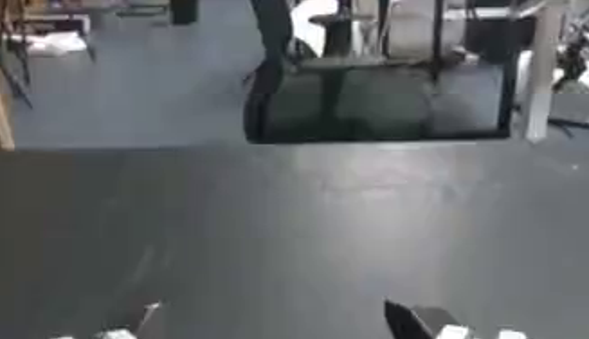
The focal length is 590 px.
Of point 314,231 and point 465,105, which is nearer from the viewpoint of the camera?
point 314,231

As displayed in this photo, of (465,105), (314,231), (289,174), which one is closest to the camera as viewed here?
(314,231)

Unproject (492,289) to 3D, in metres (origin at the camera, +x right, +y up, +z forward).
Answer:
(0.126, -0.077, 0.386)

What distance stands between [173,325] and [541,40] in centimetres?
152.5

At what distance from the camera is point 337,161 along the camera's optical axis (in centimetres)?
57.0

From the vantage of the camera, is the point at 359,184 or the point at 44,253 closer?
the point at 44,253

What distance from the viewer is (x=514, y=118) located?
8.662 feet

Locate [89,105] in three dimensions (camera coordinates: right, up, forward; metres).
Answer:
(-1.202, 0.373, 3.346)

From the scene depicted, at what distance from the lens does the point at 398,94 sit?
5.655 ft

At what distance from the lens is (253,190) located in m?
0.52

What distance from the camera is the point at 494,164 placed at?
55.0 cm

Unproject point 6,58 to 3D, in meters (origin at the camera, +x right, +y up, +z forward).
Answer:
(-2.079, 0.798, 4.071)

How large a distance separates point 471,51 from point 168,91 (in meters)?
1.94

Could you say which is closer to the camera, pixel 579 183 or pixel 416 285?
pixel 416 285

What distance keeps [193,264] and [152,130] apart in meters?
2.65

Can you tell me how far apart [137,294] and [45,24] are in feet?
16.15

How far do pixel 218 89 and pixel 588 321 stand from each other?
3.27m

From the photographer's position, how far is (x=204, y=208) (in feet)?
1.62

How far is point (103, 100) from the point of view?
11.172 ft

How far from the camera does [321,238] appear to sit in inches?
17.50

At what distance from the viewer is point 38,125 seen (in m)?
3.07

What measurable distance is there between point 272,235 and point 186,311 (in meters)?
0.10

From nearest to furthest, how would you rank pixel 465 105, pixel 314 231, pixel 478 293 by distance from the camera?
pixel 478 293, pixel 314 231, pixel 465 105
